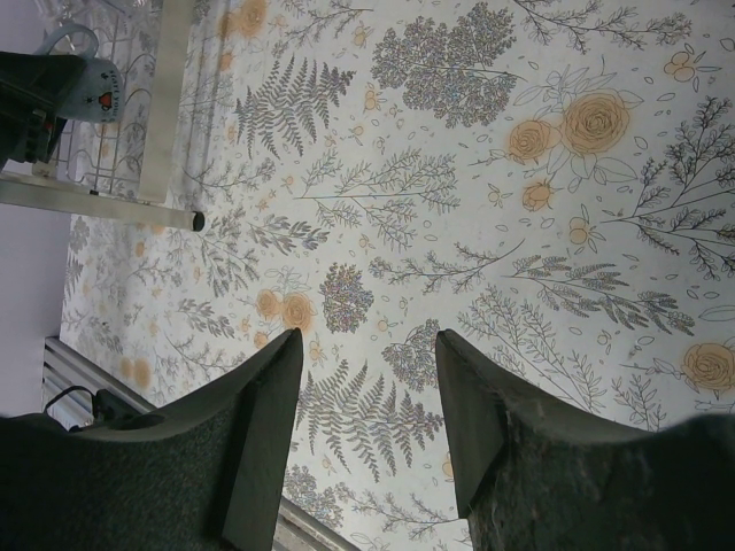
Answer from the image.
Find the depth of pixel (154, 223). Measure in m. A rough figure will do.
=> Somewhere near 0.47m.
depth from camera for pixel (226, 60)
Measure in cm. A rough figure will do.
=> Pixel (226, 60) sits about 49cm away.
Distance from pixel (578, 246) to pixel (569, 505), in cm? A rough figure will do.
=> About 26cm.
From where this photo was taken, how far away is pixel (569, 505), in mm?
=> Depth: 57mm.
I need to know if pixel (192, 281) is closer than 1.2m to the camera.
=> yes
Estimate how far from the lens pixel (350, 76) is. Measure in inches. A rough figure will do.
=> 15in.
